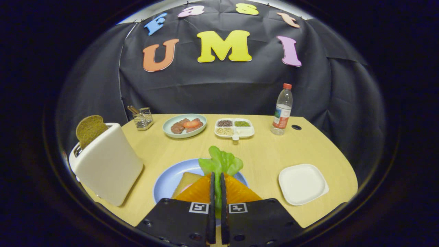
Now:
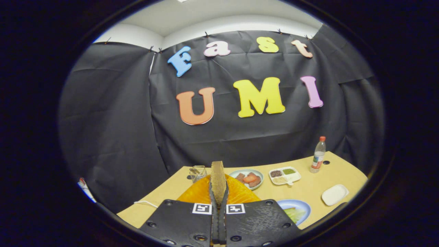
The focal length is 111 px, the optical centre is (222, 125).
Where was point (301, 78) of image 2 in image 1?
[277, 37]
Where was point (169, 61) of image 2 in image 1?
[145, 26]
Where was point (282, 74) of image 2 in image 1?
[255, 30]
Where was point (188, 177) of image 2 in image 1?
[136, 124]
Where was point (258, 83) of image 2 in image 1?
[224, 34]
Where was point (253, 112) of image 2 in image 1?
[214, 57]
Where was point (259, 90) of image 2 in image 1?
[224, 39]
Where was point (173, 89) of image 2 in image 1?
[142, 45]
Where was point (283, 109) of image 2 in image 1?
[249, 59]
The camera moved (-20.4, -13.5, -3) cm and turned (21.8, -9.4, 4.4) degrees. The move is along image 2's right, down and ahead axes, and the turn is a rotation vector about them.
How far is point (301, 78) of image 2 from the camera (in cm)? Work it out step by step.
Same point in image 1: (277, 37)
Lens distortion: too large to triangulate
Depth ≈ 64.4 cm
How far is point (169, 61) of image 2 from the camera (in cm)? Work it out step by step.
Same point in image 1: (145, 26)
Lens distortion: too large to triangulate
Depth ≈ 79.4 cm
